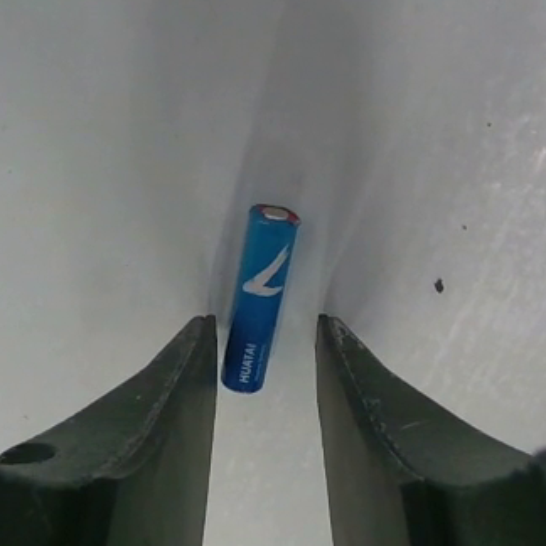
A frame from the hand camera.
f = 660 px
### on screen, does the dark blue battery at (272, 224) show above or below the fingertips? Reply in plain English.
The dark blue battery at (272, 224) appears above the fingertips in the image.

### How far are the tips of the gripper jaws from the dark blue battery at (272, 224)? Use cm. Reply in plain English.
Distance is 2.8 cm.

